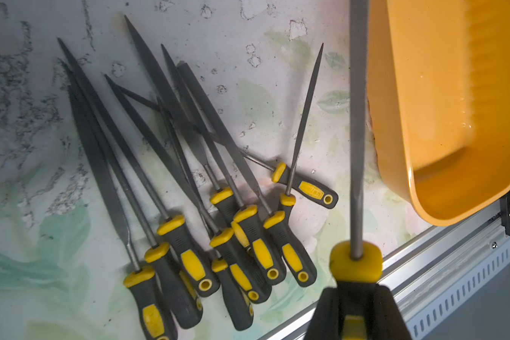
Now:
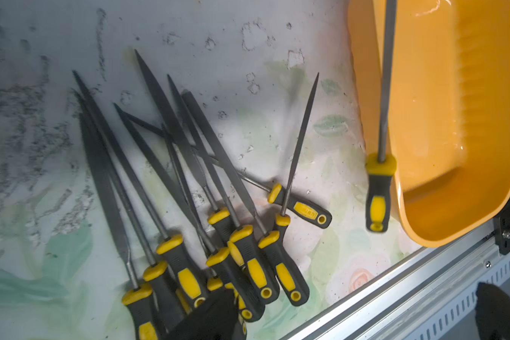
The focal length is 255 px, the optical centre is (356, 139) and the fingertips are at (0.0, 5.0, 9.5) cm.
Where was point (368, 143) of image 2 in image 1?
[375, 120]
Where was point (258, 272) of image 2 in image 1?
[264, 253]
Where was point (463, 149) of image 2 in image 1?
[472, 127]
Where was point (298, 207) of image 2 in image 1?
[303, 186]
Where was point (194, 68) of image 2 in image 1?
[189, 38]
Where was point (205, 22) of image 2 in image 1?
out of view
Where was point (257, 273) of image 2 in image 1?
[263, 253]
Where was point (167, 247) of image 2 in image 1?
[169, 228]
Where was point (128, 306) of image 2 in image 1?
[130, 288]
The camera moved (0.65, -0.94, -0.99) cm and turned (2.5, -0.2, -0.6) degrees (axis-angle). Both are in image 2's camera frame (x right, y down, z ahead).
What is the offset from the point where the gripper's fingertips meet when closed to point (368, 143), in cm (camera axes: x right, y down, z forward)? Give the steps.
Match in image 1: (375, 120)
Lens distortion: small, but non-square pixels can throw off triangulation
Depth ~ 24.2 cm
Right of the camera = (x - centre x) * depth / focal length = (368 - 356) * 24.2 / 255 = 1.1 cm
Down from the camera = (y - centre y) * depth / focal length = (143 - 139) * 24.2 / 255 = 0.4 cm
From the fingertips = (right, down, depth) - fingertips = (1.1, 0.4, 24.2) - (0.0, 5.0, 9.5) = (1.1, -4.6, 14.7) cm
Would closing now pinch that exact spot? no
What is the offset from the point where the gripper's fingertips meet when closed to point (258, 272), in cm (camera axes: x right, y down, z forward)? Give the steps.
Match in image 1: (264, 253)
Lens distortion: small
Corrected for the turn = (264, 253) rotated by (-2.5, 0.2, 0.6) degrees = (262, 265)
Shift in y = 265 - 272 = -7 px, too small to triangulate
Depth ~ 19.6 cm
Right of the camera ~ -7.5 cm
Down from the camera ~ 9.5 cm
From the fingertips = (right, down, depth) - fingertips = (-7.5, 9.5, 19.6) - (0.0, 5.0, 9.5) = (-7.5, 4.5, 10.1) cm
Would closing now pinch that exact spot? no
